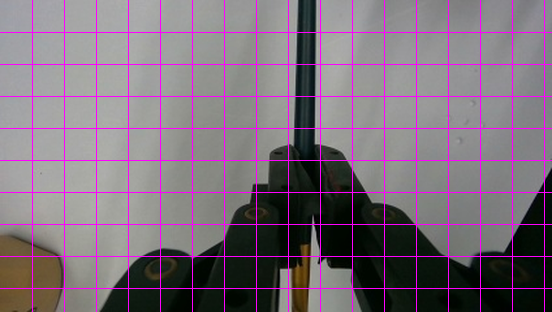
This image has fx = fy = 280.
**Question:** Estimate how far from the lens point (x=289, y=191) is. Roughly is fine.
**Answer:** 3 in

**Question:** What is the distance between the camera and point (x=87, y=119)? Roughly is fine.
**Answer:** 7 in

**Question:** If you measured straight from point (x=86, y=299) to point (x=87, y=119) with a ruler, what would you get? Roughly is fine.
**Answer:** 6 in

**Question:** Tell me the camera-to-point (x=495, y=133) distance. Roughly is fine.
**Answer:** 6 in

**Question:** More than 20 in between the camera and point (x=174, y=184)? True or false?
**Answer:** false

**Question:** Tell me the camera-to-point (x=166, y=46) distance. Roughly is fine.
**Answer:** 7 in

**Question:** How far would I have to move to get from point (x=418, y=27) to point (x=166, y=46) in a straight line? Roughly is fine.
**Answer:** 6 in

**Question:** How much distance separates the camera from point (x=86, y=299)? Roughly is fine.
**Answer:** 8 in

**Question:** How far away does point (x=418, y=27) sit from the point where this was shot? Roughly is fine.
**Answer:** 6 in

